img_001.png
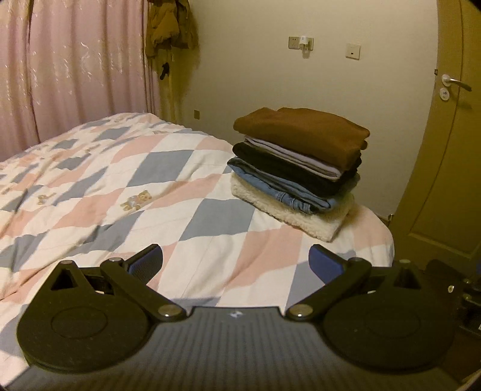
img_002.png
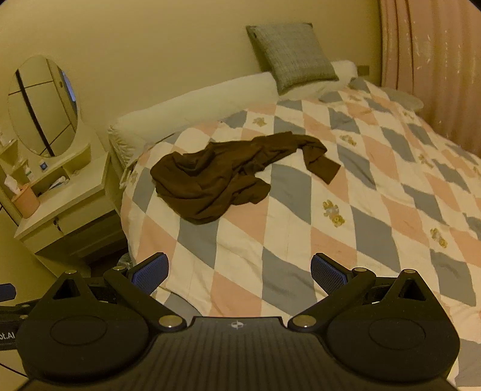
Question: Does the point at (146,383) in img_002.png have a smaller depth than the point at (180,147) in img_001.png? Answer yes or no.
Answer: yes

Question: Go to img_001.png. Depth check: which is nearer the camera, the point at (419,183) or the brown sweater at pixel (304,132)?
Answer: the brown sweater at pixel (304,132)

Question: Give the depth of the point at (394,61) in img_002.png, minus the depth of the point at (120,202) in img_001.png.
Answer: 29.8 inches

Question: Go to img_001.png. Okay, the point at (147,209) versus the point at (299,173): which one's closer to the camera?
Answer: the point at (299,173)

